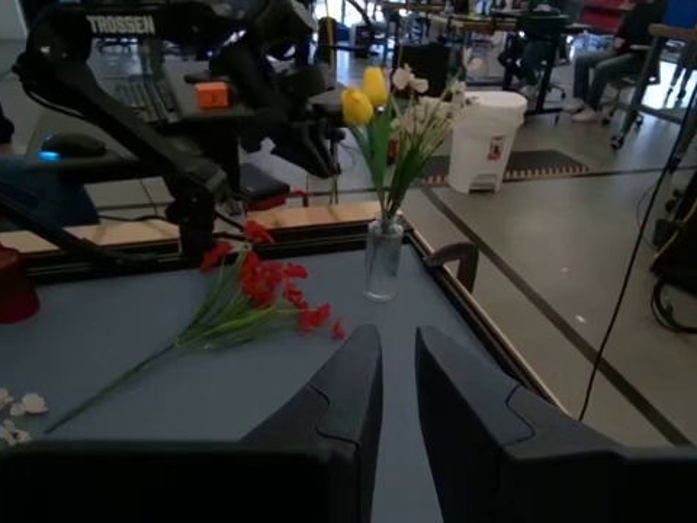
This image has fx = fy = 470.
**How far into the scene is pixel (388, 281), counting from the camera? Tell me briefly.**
Estimated at 0.71 metres.

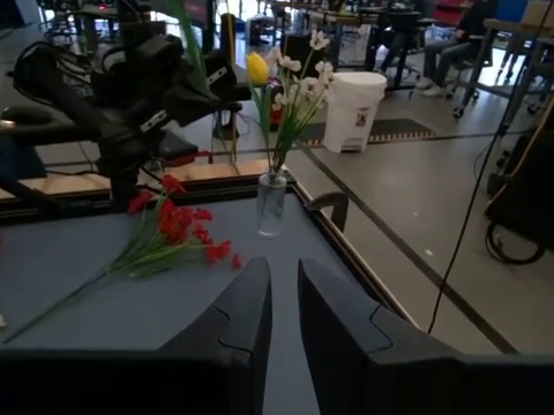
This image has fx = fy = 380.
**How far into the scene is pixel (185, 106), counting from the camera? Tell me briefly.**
Estimated at 0.52 metres.

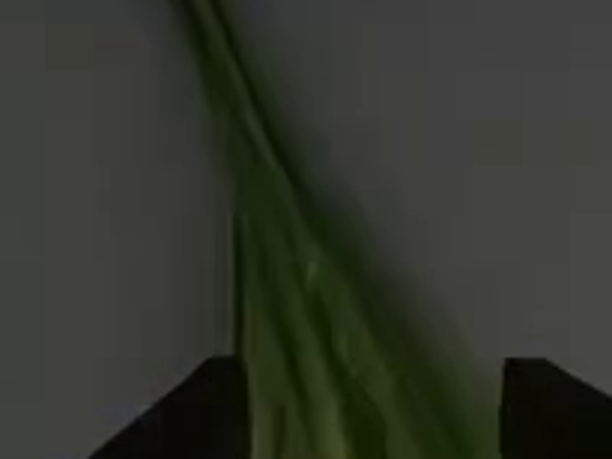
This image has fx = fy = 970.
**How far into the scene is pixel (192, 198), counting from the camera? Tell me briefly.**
Estimated at 0.18 metres.

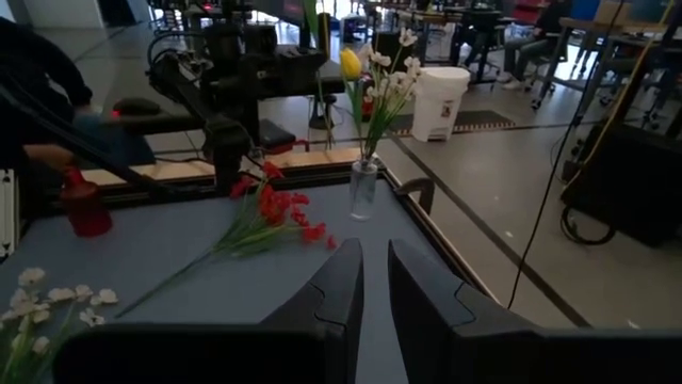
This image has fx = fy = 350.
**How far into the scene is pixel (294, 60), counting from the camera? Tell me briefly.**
Estimated at 0.54 metres.

